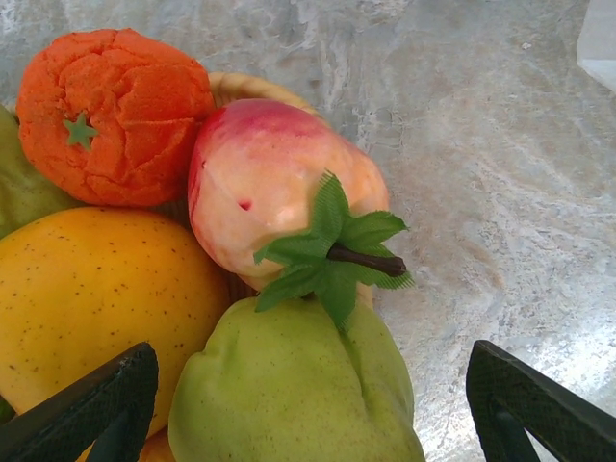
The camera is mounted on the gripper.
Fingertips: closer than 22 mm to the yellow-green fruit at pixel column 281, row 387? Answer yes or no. yes
